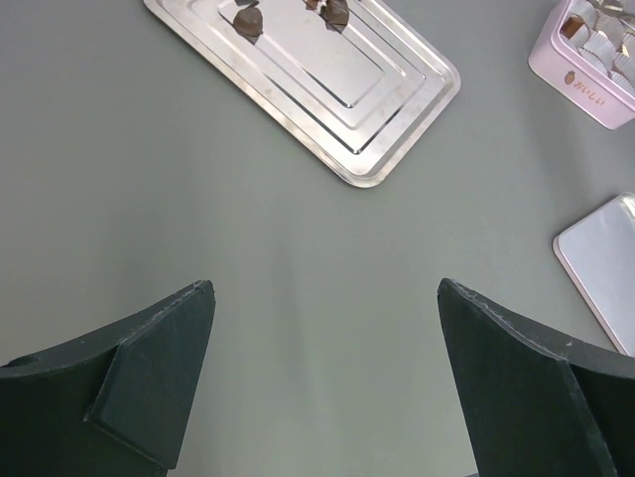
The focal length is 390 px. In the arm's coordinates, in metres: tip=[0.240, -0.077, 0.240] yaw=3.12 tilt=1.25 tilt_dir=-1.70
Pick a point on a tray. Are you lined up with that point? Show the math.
Tray: pixel (358, 91)
Where the gripper would land if lowered straight down: (254, 345)
Offset right in the picture ≈ 0.107 m
Offset up in the picture ≈ 0.304 m
Picture right, in the arm's axes = (cos(yaw), sin(yaw)) = (cos(3.12), sin(3.12)) = (-1.000, 0.022)
Picture up, in the arm's axes = (-sin(yaw), cos(yaw)) = (-0.022, -1.000)
Move = offset right × picture right + offset up × picture up = 0.107 × (-1.000, 0.022) + 0.304 × (-0.022, -1.000) = (-0.114, -0.302) m
Target = tip + move = (0.240, -0.077) + (-0.114, -0.302) = (0.126, -0.379) m
Length of the move = √((-0.114)² + (-0.302)²) = 0.323 m
Lined up (within 0.02 m)? 0.323 ≥ 0.02, so no
